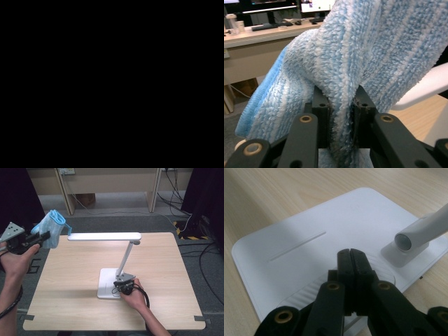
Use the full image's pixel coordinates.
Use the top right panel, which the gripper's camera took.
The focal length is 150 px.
Please report the distance between the lens and the fluffy striped cloth at 358,59. In cm, please. Round it.
Answer:
9 cm
Can you tell how far the point at 383,39 is from the camera? In cm, please. Round it.
Answer:
10 cm
How far into the scene is the point at 400,75, counting from the camera? In cm, please. Round it.
Answer:
10 cm
How far is the point at 232,26 from where the picture was taken? In cm, please. Round it.
Answer:
137 cm
Which is closer to the camera if you compare the point at 301,14 and the point at 348,29?
Answer:
The point at 348,29
Need depth of the point at 435,96 from the camera. In cm, please. Round it.
Answer:
69 cm
